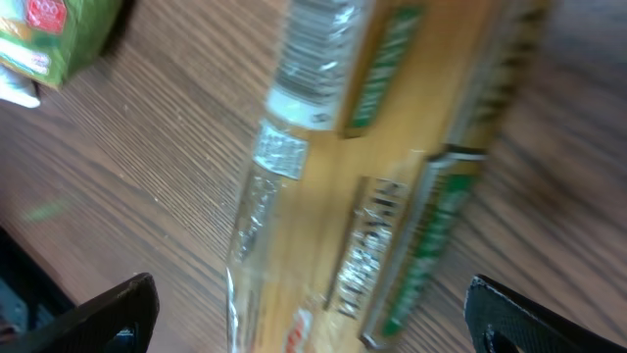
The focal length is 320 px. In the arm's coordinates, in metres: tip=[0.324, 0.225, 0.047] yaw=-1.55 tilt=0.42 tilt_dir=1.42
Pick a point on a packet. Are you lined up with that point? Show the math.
Packet: at (53, 29)
Going straight down, the gripper lands at: (360, 214)
Offset right in the picture ≈ -0.136 m
Offset up in the picture ≈ 0.076 m
Picture right, in the arm's axes = (cos(yaw), sin(yaw)) = (cos(-1.55), sin(-1.55)) = (0.021, -1.000)
Picture up, in the arm's axes = (-sin(yaw), cos(yaw)) = (1.000, 0.021)
Move = offset right × picture right + offset up × picture up = -0.136 × (0.021, -1.000) + 0.076 × (1.000, 0.021) = (0.073, 0.138) m
Goal = tip + move = (0.324, 0.225) + (0.073, 0.138) = (0.397, 0.363) m
Length of the move = √(0.073² + 0.138²) = 0.156 m
Lined up (within 0.02 m)? 0.156 ≥ 0.02, so no
